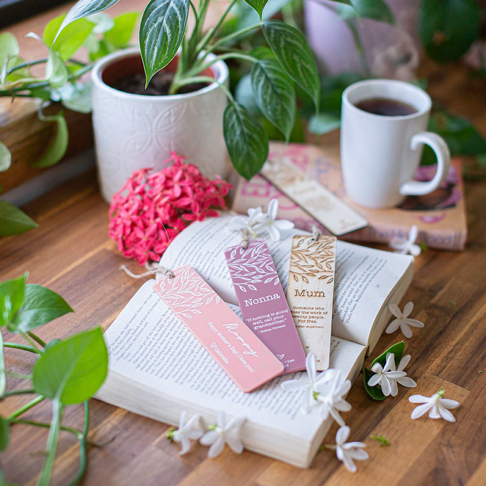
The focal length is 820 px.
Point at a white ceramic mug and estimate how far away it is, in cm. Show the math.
Pixel: (387, 145)
Opposite edges: (382, 79), (391, 205)
Span in pixels = sqrt((391 - 382)**2 + (205 - 79)**2) = 126 px
True span ~ 12.2 cm
Depth = focal length * true span / span in pixels = 820 * 12.2 / 126 = 79.4 cm
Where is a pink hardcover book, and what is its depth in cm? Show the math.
Pixel: (382, 223)
Opposite edges: (241, 180), (463, 219)
Span in pixels = sqrt((463 - 241)**2 + (219 - 180)**2) = 225 px
True span ~ 22.5 cm
Depth = focal length * true span / span in pixels = 820 * 22.5 / 225 = 82.0 cm
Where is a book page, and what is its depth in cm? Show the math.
Pixel: (198, 373)
Opposite edges: (105, 334), (316, 407)
Span in pixels = sqrt((316 - 105)**2 + (407 - 334)**2) = 223 px
True span ~ 17.2 cm
Depth = focal length * true span / span in pixels = 820 * 17.2 / 223 = 63.2 cm
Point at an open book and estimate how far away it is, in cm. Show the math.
Pixel: (195, 375)
Opposite edges: (96, 395), (402, 294)
Span in pixels = sqrt((402 - 96)**2 + (395 - 294)**2) = 322 px
True span ~ 25.4 cm
Depth = focal length * true span / span in pixels = 820 * 25.4 / 322 = 64.7 cm
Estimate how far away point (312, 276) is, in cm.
68.9
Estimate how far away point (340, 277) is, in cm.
69.8
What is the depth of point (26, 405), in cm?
61.4
